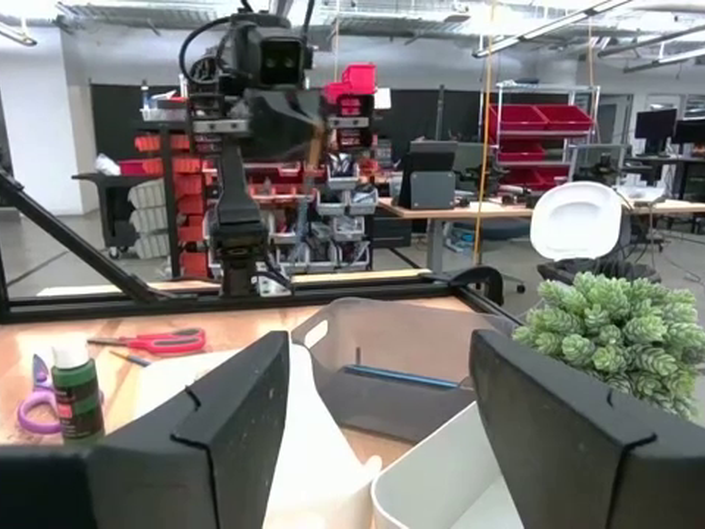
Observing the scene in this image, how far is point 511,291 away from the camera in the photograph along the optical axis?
3452 millimetres

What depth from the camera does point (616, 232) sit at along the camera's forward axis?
212.3 centimetres

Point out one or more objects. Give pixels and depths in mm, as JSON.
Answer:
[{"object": "blue-handled brush", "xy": [392, 376], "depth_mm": 513}]

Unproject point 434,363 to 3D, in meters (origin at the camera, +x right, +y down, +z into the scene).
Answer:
(0.089, 0.109, 0.524)

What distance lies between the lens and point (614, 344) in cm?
36.3

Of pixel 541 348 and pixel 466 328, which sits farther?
pixel 466 328

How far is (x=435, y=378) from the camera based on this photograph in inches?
20.29

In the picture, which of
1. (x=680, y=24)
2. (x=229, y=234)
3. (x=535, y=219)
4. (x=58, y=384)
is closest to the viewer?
(x=58, y=384)

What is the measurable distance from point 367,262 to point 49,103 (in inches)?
150.74

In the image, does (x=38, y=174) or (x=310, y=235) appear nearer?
(x=310, y=235)

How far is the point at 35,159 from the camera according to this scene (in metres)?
4.403

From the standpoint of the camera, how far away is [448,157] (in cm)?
233.5

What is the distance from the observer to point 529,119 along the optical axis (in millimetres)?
4396

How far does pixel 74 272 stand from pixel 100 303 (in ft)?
10.385

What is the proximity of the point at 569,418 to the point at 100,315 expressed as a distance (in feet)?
2.458

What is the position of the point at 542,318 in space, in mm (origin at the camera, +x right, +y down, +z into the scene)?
(161, 46, 408)

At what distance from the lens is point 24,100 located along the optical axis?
168.80 inches

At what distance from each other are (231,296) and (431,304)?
31.7 cm
